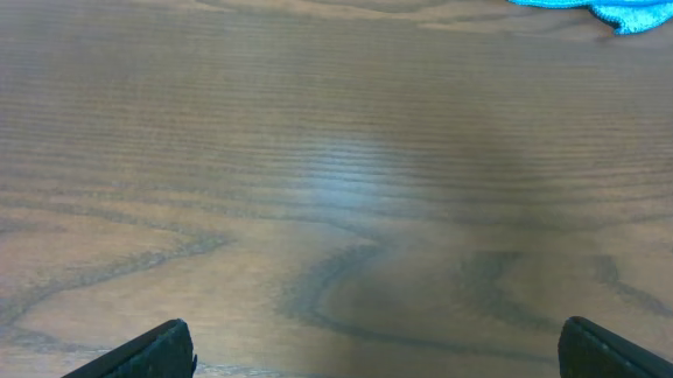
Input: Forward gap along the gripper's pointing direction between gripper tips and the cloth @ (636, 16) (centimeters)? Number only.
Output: 27.1
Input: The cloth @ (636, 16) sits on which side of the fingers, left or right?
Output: right
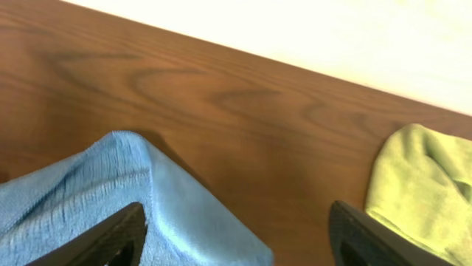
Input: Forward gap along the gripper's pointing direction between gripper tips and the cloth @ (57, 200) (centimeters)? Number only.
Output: 8.6
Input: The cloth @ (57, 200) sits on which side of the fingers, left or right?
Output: left
